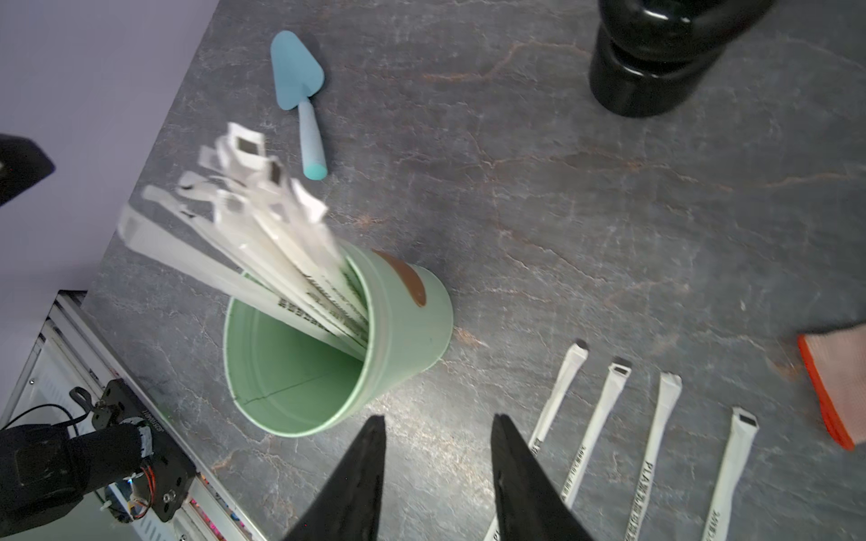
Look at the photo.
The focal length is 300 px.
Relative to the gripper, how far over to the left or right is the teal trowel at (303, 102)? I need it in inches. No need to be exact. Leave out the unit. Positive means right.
-7

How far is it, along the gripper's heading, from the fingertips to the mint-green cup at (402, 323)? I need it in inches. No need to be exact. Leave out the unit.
3

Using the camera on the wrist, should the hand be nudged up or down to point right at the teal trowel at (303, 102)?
up

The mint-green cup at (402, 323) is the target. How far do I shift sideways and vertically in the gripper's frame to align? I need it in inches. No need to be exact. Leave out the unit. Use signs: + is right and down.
-1, 1

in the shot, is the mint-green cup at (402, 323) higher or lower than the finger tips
higher

